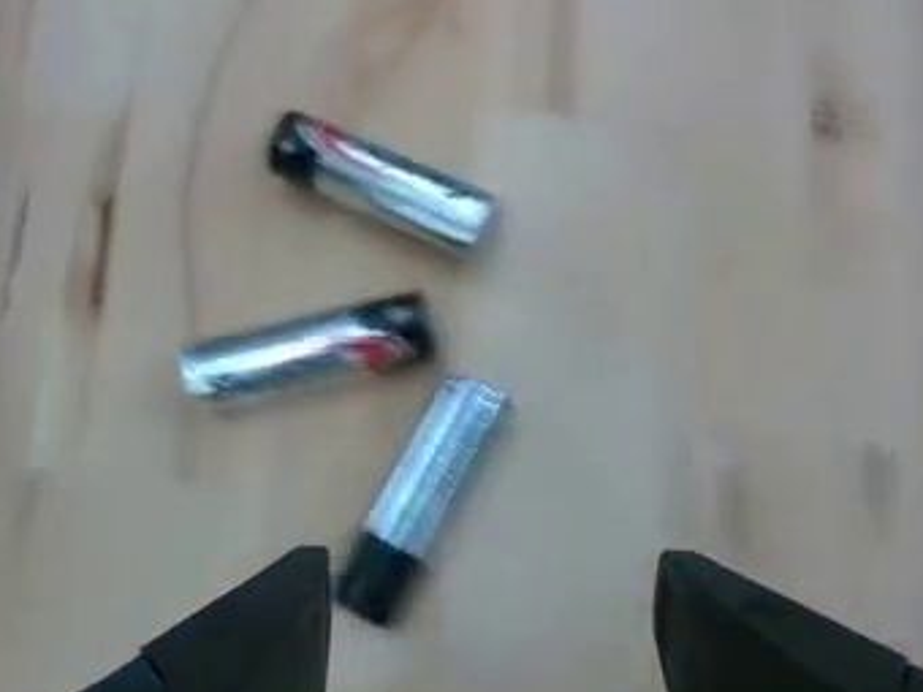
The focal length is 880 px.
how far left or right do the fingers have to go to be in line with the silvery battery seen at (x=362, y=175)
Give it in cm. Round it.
Left by 2 cm
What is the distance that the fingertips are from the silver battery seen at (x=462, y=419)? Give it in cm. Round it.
6 cm
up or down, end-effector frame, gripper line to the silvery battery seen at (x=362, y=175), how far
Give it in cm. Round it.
Up by 5 cm
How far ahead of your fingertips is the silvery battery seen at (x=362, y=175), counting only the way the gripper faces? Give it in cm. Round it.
9 cm
